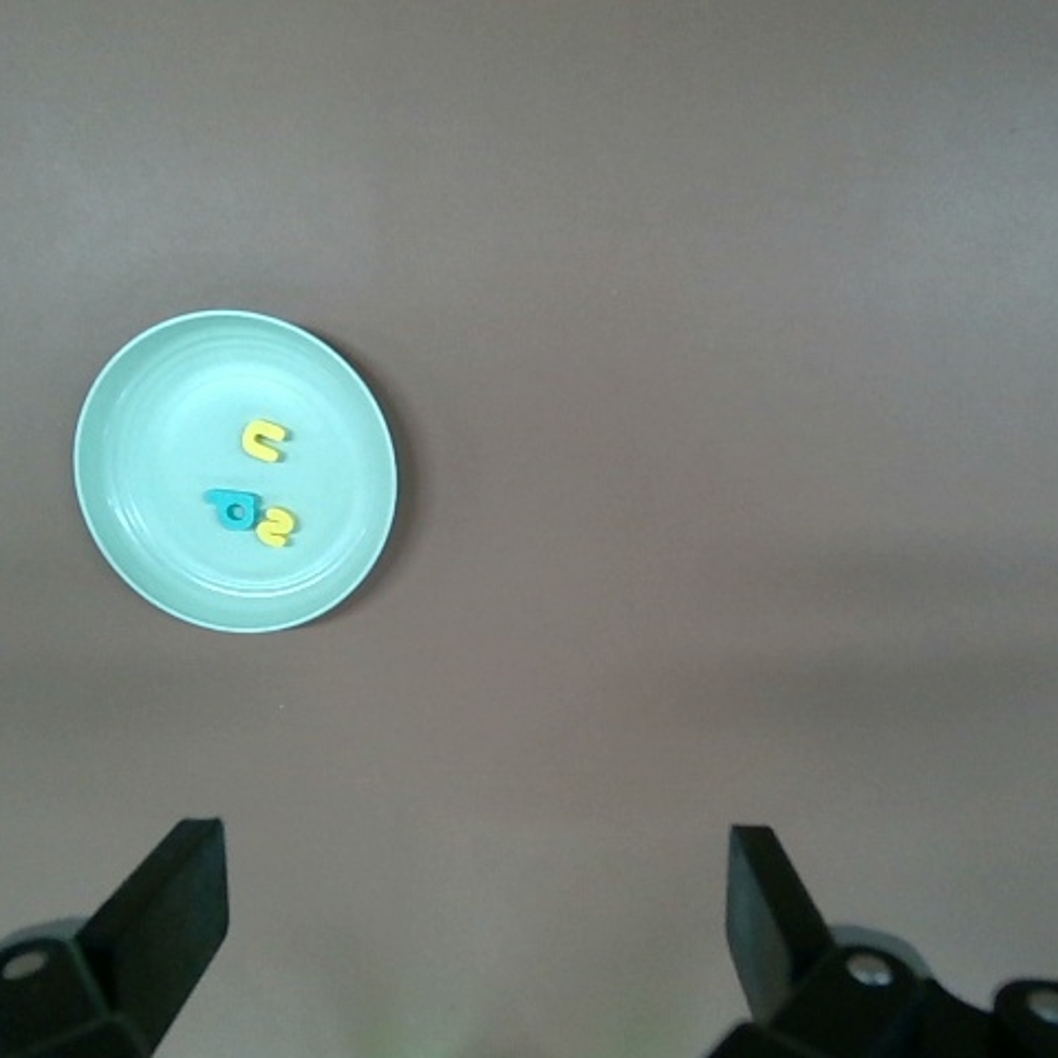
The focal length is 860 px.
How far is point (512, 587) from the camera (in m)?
0.556
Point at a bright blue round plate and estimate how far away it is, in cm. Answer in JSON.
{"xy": [170, 408], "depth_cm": 53.1}
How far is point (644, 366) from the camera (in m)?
0.525
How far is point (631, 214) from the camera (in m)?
0.507
